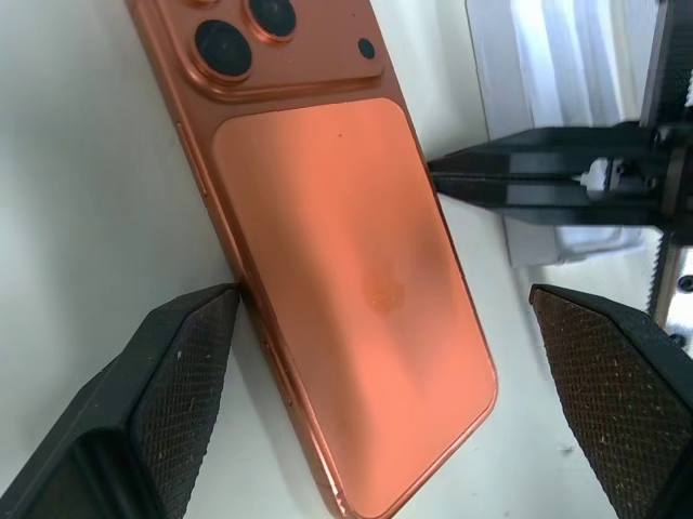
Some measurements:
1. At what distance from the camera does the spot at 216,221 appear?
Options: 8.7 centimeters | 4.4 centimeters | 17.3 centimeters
8.7 centimeters
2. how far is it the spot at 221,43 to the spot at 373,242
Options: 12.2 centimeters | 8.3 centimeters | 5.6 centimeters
5.6 centimeters
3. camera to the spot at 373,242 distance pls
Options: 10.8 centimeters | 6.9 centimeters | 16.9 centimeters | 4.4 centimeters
10.8 centimeters
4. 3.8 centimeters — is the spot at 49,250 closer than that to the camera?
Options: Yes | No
No
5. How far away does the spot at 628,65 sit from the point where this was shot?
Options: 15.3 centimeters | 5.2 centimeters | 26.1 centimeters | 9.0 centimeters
26.1 centimeters
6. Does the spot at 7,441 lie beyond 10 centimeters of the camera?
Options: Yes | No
No
